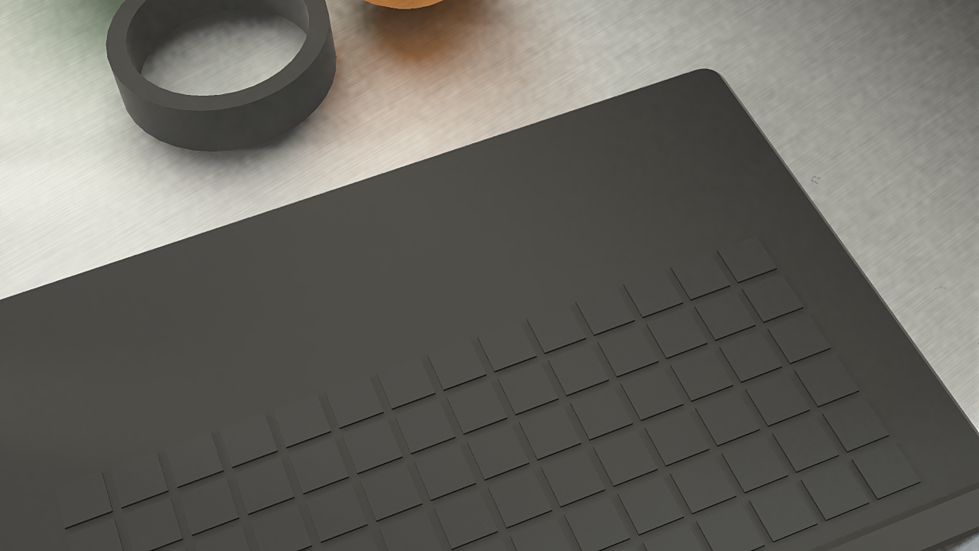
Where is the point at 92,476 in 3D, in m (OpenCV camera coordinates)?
(-0.133, 0.067, 0.473)

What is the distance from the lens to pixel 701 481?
18.17 inches

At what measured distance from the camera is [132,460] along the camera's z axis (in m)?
0.48

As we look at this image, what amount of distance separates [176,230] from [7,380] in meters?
0.09

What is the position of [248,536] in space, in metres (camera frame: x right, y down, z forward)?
(-0.078, 0.085, 0.458)

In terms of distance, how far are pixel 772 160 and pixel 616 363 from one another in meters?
0.11

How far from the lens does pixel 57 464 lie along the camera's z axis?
0.48m

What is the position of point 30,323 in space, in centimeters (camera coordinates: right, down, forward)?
(-16.7, 1.7, 51.3)

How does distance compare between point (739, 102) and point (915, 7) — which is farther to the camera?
point (915, 7)

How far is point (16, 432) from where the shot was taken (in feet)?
1.59

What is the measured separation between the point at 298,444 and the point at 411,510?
4.7 centimetres

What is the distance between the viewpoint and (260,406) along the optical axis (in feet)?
1.60

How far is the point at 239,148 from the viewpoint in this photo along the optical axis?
0.58 metres

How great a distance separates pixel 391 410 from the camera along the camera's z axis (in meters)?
0.48

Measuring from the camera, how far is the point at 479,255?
0.52 m

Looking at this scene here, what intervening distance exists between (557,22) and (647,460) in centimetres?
22.5

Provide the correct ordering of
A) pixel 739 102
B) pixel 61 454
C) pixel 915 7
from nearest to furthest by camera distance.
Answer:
pixel 61 454, pixel 739 102, pixel 915 7

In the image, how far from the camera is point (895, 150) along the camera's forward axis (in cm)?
56.0

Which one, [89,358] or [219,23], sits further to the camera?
[219,23]

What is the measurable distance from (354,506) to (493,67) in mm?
217

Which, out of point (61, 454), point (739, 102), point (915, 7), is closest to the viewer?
point (61, 454)

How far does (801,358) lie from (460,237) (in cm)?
13.2
